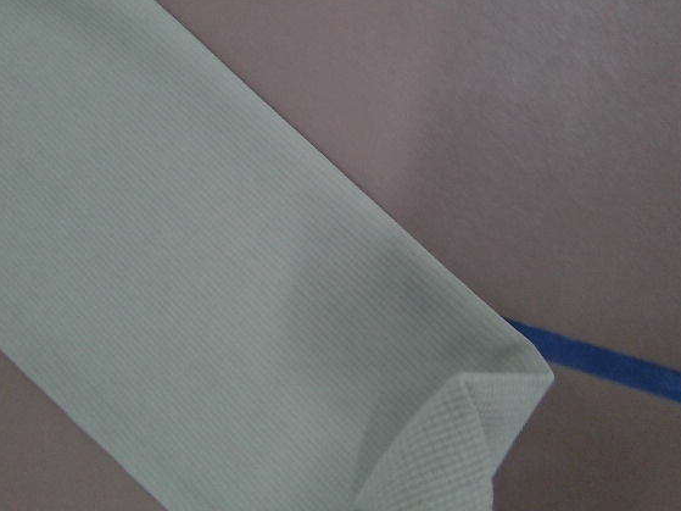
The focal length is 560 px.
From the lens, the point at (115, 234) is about 23 centimeters away.
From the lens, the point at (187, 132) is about 23 centimeters away.
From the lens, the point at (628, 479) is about 19 centimeters away.
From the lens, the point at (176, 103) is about 23 centimeters away.
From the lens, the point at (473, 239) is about 20 centimeters away.
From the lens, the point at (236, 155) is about 22 centimeters away.
